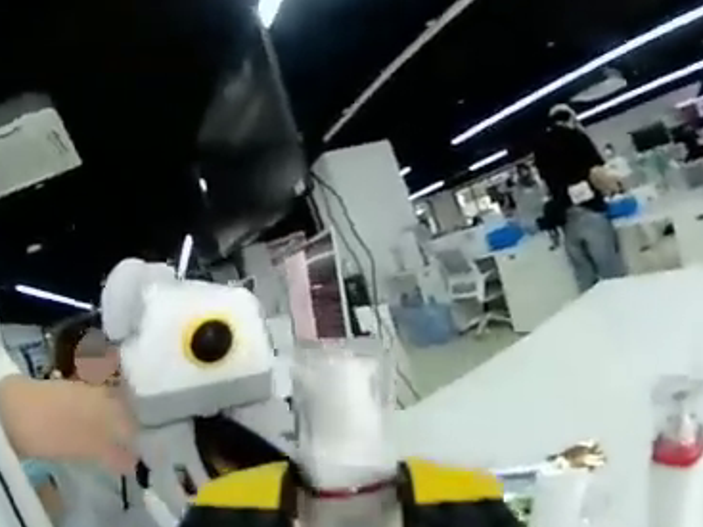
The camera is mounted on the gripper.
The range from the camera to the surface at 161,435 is 16.1 centimeters.
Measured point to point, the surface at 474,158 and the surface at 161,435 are 555.1 centimeters apart.
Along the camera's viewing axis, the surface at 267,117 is 64.2 centimeters out.
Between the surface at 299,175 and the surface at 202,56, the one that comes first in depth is the surface at 299,175.
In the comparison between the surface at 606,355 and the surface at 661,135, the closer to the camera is the surface at 606,355.
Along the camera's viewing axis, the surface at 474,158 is 519.7 centimeters out.
